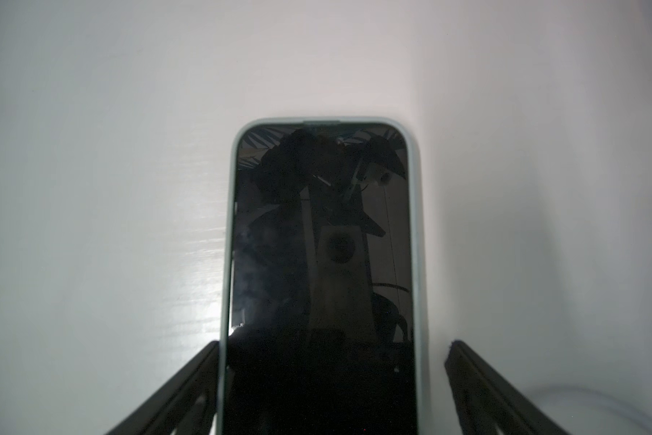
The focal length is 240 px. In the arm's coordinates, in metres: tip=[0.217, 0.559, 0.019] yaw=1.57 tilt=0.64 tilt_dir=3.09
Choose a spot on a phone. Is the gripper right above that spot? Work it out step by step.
Phone: pixel (320, 226)
Going straight down, the gripper lands at: (336, 353)
Gap right in the picture ≈ -0.006 m
Gap up in the picture ≈ 0.046 m
Picture right, in the arm's axes = (cos(yaw), sin(yaw)) = (cos(1.57), sin(1.57)) = (0.001, 1.000)
Picture up, in the arm's axes = (-sin(yaw), cos(yaw)) = (-1.000, 0.001)
Move = gap right × picture right + gap up × picture up = -0.006 × (0.001, 1.000) + 0.046 × (-1.000, 0.001) = (-0.046, -0.006) m
Goal = tip + move = (0.217, 0.559) + (-0.046, -0.006) = (0.171, 0.553) m
Length of the move = √((-0.046)² + (-0.006)²) = 0.046 m
Lined up (within 0.02 m)? 0.046 ≥ 0.02, so no
